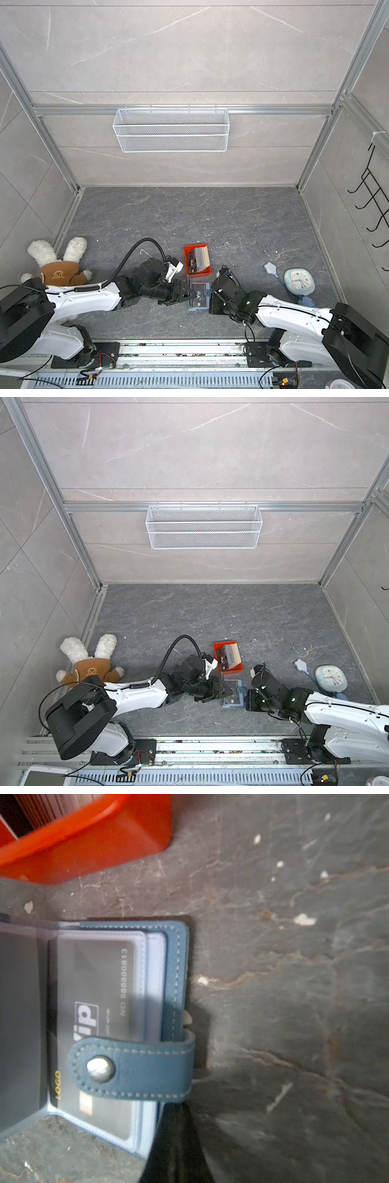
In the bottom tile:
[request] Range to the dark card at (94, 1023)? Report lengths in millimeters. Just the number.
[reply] 100
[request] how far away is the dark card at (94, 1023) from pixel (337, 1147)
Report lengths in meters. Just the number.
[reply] 0.105
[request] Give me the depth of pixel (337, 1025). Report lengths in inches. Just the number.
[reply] 3.0
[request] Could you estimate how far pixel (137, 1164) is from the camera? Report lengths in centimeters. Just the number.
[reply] 10.8
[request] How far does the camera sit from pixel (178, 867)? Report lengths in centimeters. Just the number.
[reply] 9.0
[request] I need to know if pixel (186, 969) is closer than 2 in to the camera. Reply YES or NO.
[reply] NO.
